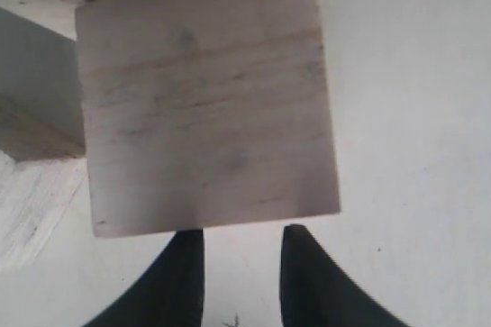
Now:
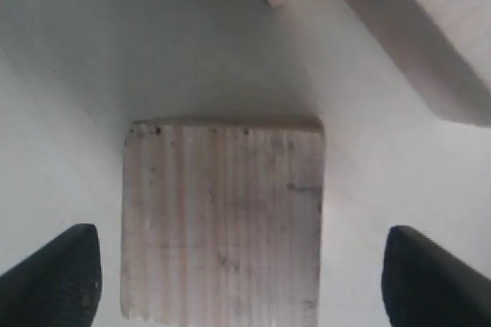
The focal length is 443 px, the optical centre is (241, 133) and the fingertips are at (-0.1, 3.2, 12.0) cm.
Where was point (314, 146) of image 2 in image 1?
[3, 172]
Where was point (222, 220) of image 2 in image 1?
out of view
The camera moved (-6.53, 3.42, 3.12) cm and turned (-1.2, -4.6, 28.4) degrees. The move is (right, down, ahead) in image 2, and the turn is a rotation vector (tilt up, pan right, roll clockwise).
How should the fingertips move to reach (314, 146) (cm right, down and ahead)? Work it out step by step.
Match in image 1: (3, 172)
Lens distortion: small
Without the rotation = (3, 172) rotated by (1.2, 4.6, -28.4) degrees = (89, 258)
Shift in x = 89 - 314 = -225 px
Pixels from centre = 89 - 241 = -152 px
Depth = (focal length * move right - pixels from centre * move ahead) / shift = (443 * (-6.53) - (-152) * 3.12) / (-225) = (-2892.79 - (-474.24)) / (-225) = -2418.55 / (-225) = 10.7 cm
Right of the camera = (x - centre x) * depth / focal length = (314 - 241) * 10.7 / 443 = 1.8 cm
Down from the camera = (y - centre y) * depth / focal length = (146 - 133) * 10.7 / 443 = 0.3 cm
Offset = (right, down, depth) - fingertips = (1.8, 0.3, 10.7) - (-0.1, 3.2, 12.0) = (1.9, -2.9, -1.3) cm
Between the fingers? no
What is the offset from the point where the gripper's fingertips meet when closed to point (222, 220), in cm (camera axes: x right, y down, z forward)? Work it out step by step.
Match in image 1: out of view, so can't triangulate
Depth by eye ≈ 10.6 cm
Right of the camera = (x - centre x) * depth / focal length = (222 - 241) * 10.6 / 443 = -0.5 cm
Down from the camera = (y - centre y) * depth / focal length = (220 - 133) * 10.6 / 443 = 2.1 cm
Offset = (right, down, depth) - fingertips = (-0.5, 2.1, 10.6) - (-0.1, 3.2, 12.0) = (-0.4, -1.1, -1.4) cm
Between the fingers? maybe
